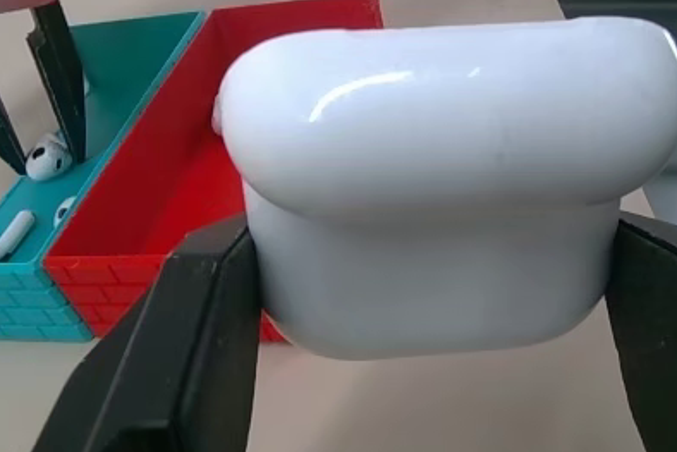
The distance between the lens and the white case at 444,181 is 7.2 cm.
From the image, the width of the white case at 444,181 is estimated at 4.7 cm.
